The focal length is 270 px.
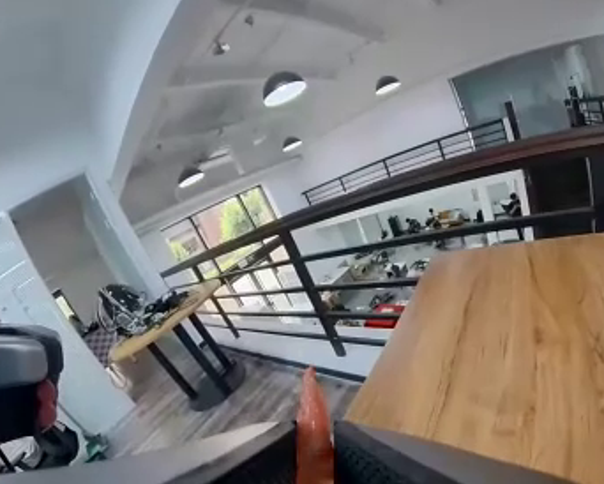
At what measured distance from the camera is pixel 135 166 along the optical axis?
4.524 meters

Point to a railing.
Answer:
[493,189]

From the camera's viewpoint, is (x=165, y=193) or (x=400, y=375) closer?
(x=400, y=375)

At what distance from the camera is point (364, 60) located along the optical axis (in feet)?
15.297

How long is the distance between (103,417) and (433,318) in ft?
9.811

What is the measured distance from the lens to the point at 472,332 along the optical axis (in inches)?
15.05

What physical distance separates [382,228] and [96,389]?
276.81 inches

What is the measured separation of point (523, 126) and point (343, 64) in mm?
3374

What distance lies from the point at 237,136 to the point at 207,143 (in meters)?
0.616

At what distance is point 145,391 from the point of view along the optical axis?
227.8 cm

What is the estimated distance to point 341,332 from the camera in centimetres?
143.2

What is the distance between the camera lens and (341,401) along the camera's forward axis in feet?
3.916

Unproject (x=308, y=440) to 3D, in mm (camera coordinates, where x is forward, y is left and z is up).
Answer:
(85, -2, -76)

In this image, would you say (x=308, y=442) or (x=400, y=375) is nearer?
(x=308, y=442)

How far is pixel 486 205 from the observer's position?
14.759 ft

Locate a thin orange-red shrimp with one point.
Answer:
(311, 405)

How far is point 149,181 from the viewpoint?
4.722m

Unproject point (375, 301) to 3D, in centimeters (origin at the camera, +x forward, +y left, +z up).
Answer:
(534.9, -153.2, -120.3)

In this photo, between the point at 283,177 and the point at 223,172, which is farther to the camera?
the point at 283,177

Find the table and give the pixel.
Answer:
[599, 348]
